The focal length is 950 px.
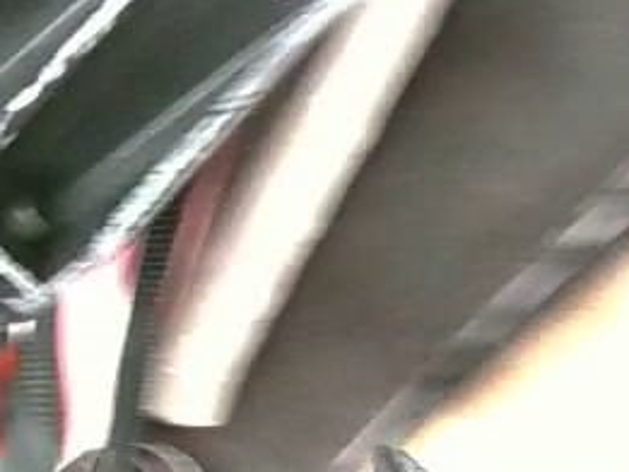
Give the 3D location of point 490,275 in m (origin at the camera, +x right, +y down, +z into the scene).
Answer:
(0.040, 0.009, 0.219)

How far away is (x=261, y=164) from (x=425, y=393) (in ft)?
0.229

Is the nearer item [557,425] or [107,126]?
[107,126]

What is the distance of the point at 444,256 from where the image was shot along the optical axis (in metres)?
0.227

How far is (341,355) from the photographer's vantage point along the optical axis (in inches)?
9.61

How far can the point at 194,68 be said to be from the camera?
0.137 metres

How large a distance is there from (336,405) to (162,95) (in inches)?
5.03

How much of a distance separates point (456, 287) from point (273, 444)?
0.070m

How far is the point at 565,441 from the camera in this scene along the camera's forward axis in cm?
20.4

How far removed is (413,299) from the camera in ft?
0.760

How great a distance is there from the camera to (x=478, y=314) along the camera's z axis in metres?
0.220

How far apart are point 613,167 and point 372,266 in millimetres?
64

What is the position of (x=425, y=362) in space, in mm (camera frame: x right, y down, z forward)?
(26, 31, 227)

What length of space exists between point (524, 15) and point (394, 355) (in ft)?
0.272

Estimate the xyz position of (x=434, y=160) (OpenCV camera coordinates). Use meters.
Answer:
(0.028, -0.017, 0.230)

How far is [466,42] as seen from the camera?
22.7cm

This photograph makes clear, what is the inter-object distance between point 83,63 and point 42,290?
0.104 feet

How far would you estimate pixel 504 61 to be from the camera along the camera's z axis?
0.220 m

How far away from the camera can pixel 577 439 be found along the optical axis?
0.202 meters
